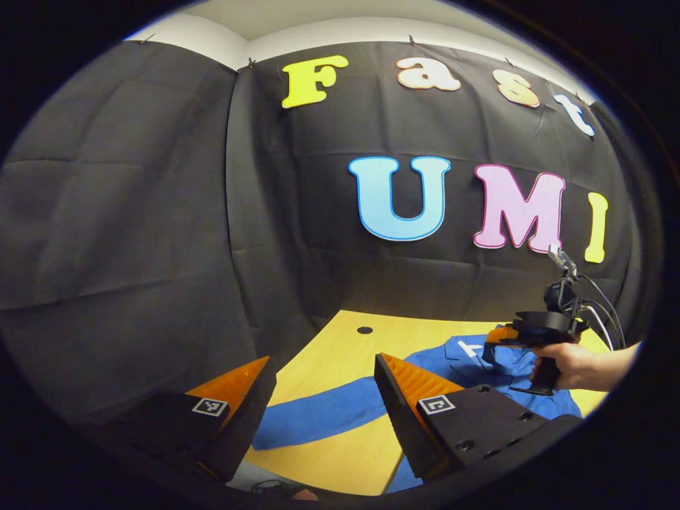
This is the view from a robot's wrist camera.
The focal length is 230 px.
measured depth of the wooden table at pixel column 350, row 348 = 602 millimetres
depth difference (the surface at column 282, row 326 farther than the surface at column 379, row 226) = 129 millimetres
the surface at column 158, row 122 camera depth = 442 millimetres
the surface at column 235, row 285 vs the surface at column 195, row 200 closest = the surface at column 195, row 200
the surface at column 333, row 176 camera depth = 731 millimetres
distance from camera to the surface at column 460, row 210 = 638 millimetres
